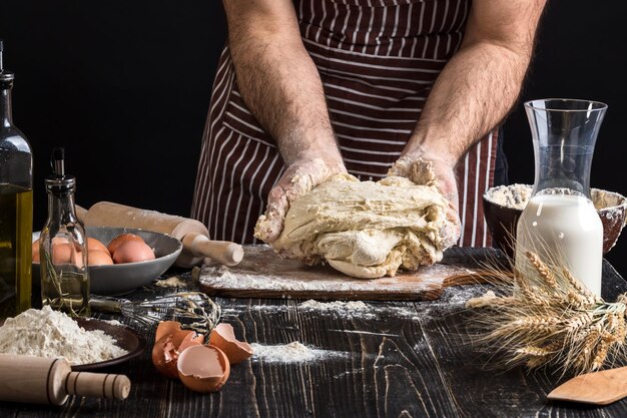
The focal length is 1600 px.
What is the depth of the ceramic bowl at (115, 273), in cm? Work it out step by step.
Edge pixels: (32, 262), (175, 262)
Actual span ≈ 16.2 cm
Apparent span = 175 - 32 = 143 px
Depth = focal length × actual span / apparent span = 1600 × 16.2 / 143 = 181.3 cm
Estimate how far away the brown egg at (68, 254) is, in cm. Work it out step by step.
Edge pixels: (52, 254), (83, 254)
Actual span ≈ 3.3 cm
Apparent span = 83 - 52 = 31 px
Depth = focal length × actual span / apparent span = 1600 × 3.3 / 31 = 170.3 cm
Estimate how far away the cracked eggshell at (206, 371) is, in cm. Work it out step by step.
Edge pixels: (176, 367), (230, 367)
Actual span ≈ 5.1 cm
Apparent span = 230 - 176 = 54 px
Depth = focal length × actual span / apparent span = 1600 × 5.1 / 54 = 151.1 cm
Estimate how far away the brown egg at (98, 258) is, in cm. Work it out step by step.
Edge pixels: (87, 259), (111, 258)
Actual span ≈ 2.8 cm
Apparent span = √((111 - 87)² + (259 - 258)²) = 24 px
Depth = focal length × actual span / apparent span = 1600 × 2.8 / 24 = 186.7 cm
